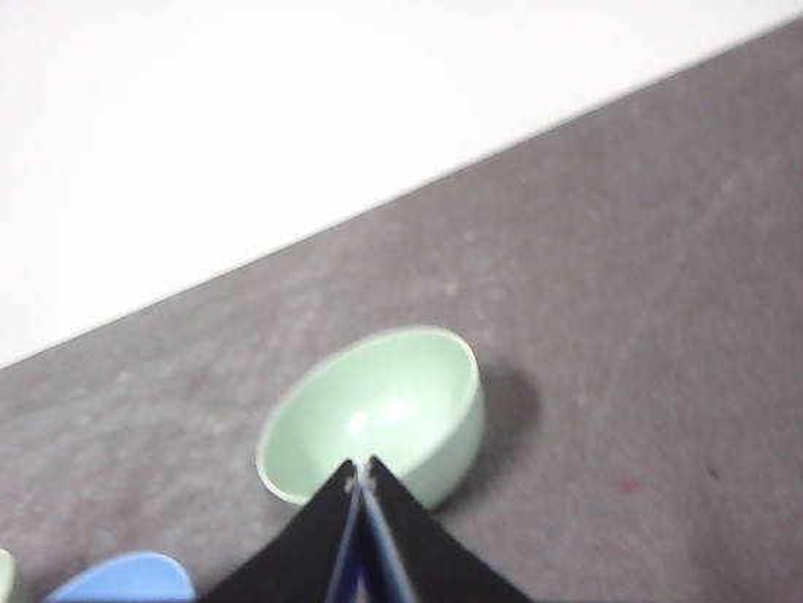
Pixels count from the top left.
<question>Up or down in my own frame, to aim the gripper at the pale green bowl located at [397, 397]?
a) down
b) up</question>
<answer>a</answer>
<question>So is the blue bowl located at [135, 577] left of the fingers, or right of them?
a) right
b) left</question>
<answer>b</answer>
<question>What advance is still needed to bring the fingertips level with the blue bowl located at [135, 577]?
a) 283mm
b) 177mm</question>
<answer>b</answer>
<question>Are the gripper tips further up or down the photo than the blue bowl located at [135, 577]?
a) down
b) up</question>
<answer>b</answer>
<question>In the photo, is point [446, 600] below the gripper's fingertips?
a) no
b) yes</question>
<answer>b</answer>
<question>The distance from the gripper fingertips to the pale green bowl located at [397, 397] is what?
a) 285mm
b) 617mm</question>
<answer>a</answer>
